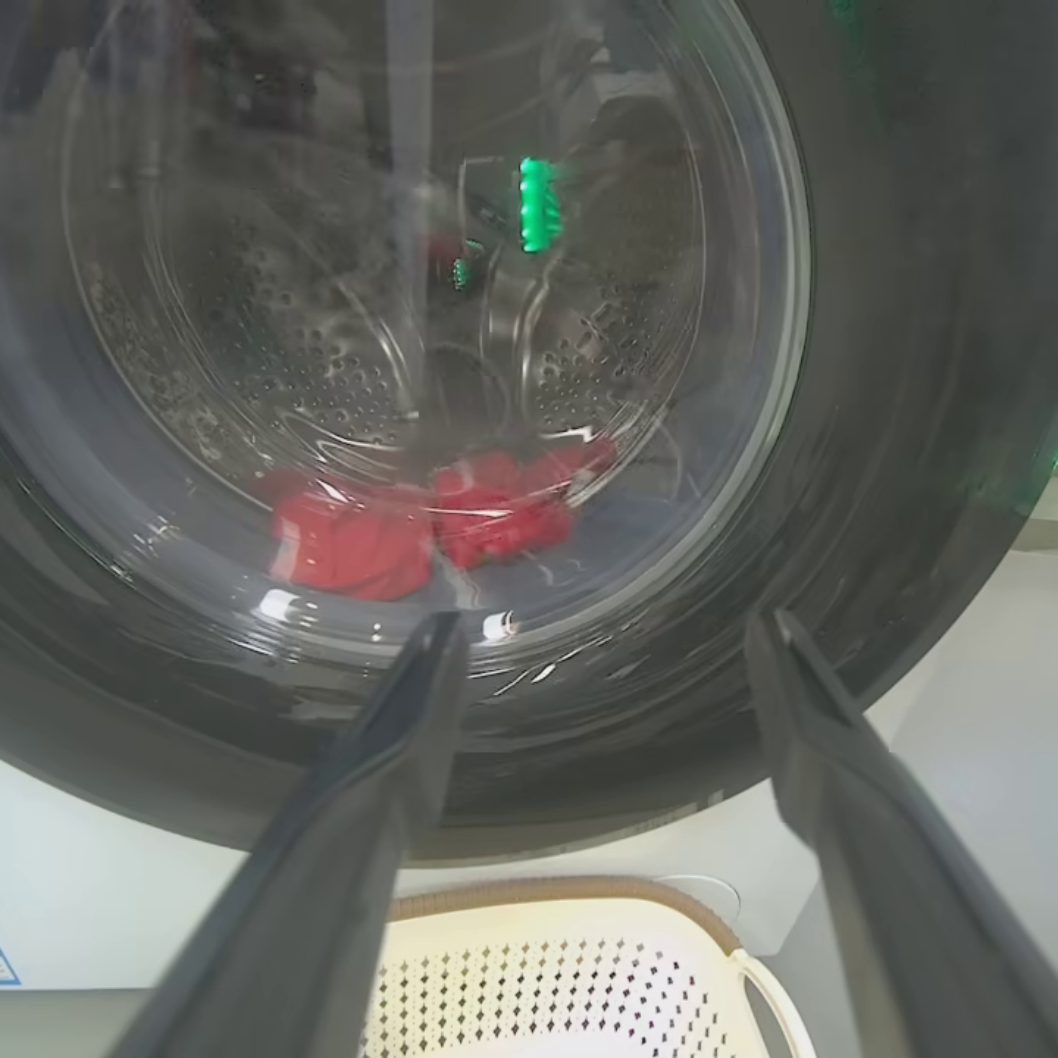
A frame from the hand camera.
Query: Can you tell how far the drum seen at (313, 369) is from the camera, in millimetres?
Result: 337
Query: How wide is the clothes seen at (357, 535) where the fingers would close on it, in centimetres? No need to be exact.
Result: 7
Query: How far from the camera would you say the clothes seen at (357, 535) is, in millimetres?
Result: 357
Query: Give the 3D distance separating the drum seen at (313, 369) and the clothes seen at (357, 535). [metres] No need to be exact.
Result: 0.08
